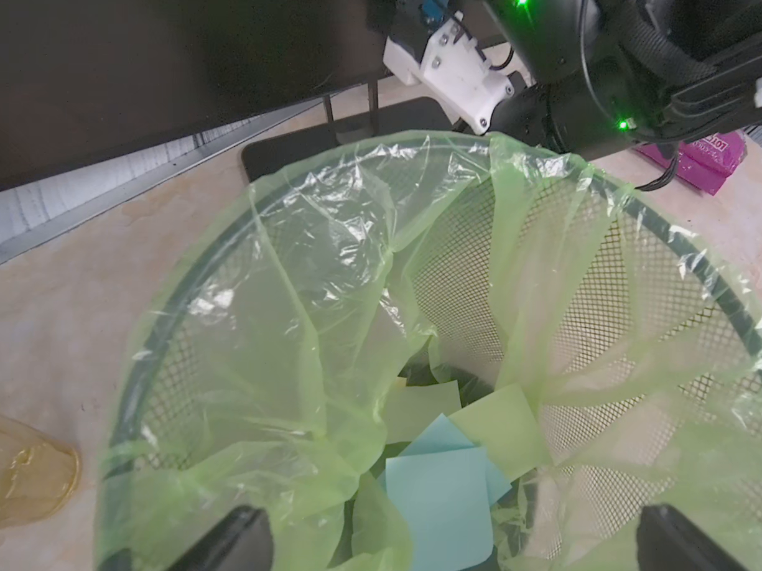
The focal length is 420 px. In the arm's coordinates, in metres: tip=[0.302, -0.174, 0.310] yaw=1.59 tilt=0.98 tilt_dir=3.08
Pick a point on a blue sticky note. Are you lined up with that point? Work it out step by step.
Blue sticky note: at (436, 492)
Going straight down, the gripper lands at: (397, 514)
Gap right in the picture ≈ 0.023 m
Gap up in the picture ≈ 0.012 m
Picture right, in the arm's axes = (cos(yaw), sin(yaw)) = (cos(1.59), sin(1.59)) = (-0.019, 1.000)
Picture up, in the arm's axes = (-sin(yaw), cos(yaw)) = (-1.000, -0.019)
Move = gap right × picture right + gap up × picture up = 0.023 × (-0.019, 1.000) + 0.012 × (-1.000, -0.019) = (-0.012, 0.023) m
Target = tip + move = (0.302, -0.174) + (-0.012, 0.023) = (0.290, -0.151) m
Length of the move = √((-0.012)² + 0.023²) = 0.026 m
Lined up (within 0.02 m)? 0.026 ≥ 0.02, so no
